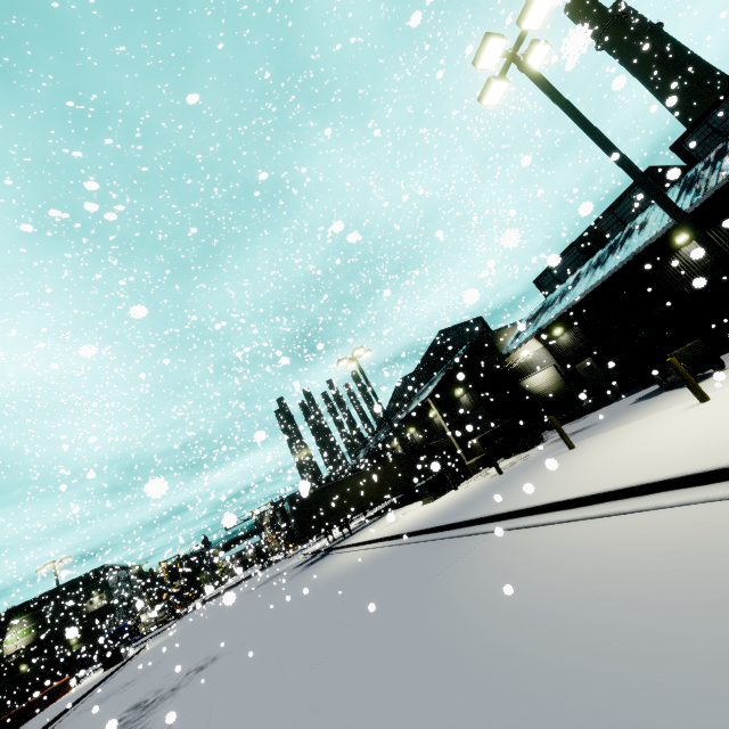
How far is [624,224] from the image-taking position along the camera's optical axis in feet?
80.5

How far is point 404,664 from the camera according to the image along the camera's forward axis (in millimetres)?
4762

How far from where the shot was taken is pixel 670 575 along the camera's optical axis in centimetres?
359

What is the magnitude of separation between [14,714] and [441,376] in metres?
33.2

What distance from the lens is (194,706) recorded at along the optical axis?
26.2 feet

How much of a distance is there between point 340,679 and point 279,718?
0.97 metres

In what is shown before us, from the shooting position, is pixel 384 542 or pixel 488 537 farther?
pixel 384 542

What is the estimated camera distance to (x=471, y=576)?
6.52 metres

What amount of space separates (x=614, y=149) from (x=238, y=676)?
1490 cm

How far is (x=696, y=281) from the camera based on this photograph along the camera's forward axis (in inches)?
208

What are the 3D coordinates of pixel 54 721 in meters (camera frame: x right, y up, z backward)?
(-14.65, -16.85, -17.20)

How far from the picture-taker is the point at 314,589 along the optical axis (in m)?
14.3

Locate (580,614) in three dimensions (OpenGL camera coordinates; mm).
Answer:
(2240, -2595, -3783)

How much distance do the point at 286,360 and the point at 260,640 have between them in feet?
29.9

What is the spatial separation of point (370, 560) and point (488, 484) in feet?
17.6

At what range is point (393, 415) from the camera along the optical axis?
41.2m

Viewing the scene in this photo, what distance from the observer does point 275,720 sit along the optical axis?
17.2 feet

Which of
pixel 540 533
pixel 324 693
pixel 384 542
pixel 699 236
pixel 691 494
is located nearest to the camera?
pixel 691 494

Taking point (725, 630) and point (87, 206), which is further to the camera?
point (87, 206)

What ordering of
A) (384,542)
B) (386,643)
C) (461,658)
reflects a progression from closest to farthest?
(461,658) < (386,643) < (384,542)

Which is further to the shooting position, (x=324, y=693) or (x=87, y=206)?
(x=324, y=693)

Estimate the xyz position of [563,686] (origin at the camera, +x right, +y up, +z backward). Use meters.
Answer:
(1.63, -2.63, -2.98)

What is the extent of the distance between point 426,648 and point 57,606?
310 feet
